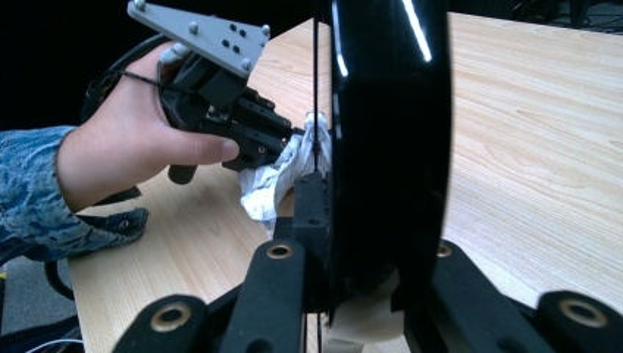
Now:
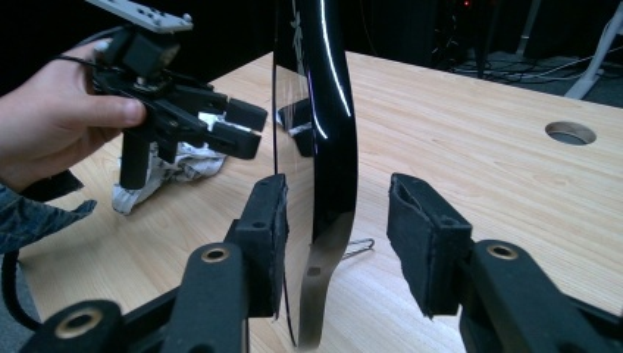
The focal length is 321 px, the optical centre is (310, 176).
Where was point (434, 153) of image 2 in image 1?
[519, 128]
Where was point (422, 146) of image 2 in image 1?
[503, 119]
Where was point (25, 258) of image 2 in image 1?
hidden
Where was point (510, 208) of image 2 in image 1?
out of view
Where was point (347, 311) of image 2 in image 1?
hidden
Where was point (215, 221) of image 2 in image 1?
hidden
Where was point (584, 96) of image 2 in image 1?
out of view
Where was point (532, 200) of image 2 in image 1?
out of view
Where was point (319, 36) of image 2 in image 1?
moved
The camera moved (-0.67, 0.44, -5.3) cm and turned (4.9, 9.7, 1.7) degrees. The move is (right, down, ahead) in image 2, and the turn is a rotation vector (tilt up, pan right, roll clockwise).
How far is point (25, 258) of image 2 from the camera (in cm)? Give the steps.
Match in image 1: hidden, so can't triangulate
Estimated depth ≈ 33.3 cm
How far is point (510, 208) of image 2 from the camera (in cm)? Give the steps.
Match in image 1: out of view, so can't triangulate
Estimated depth ≈ 30.6 cm
